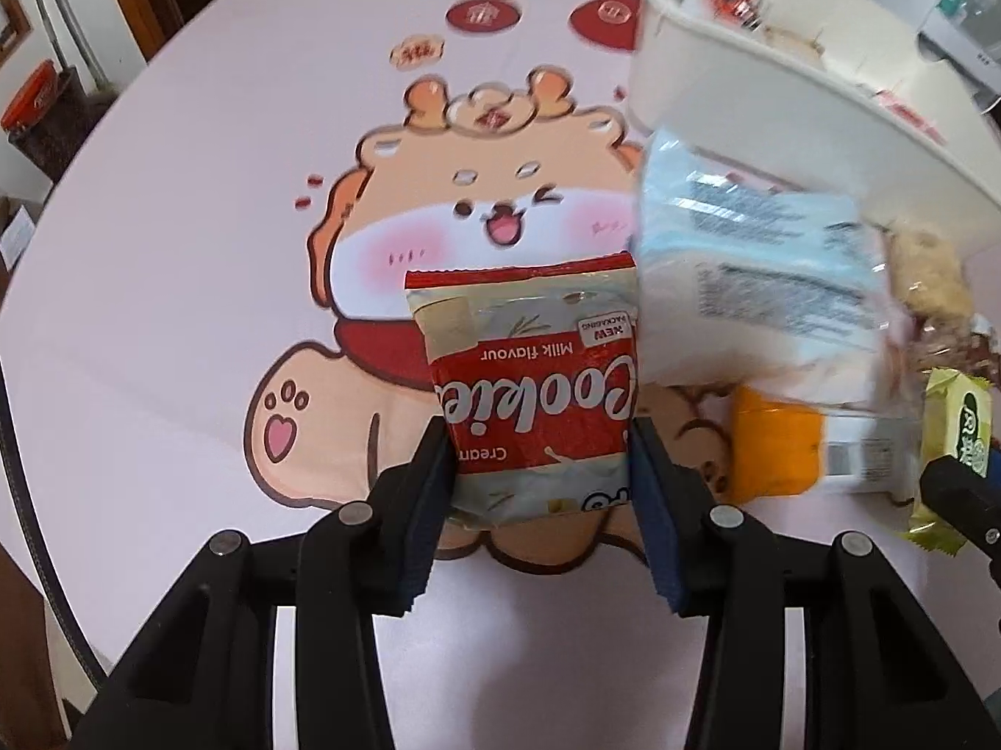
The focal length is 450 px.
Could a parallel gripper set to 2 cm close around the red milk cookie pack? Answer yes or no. no
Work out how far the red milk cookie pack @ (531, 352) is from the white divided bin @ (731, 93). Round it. 18 cm
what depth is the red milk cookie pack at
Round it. 10 cm
